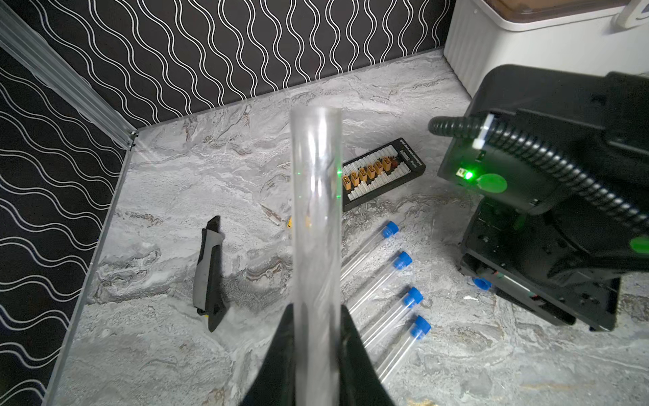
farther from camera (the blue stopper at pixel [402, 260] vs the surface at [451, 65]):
surface at [451, 65]
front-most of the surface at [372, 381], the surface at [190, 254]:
surface at [372, 381]
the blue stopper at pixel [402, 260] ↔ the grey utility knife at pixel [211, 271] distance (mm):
255
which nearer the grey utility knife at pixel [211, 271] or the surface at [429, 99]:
grey utility knife at pixel [211, 271]
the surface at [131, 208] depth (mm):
405
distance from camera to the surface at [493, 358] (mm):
238
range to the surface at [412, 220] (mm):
326
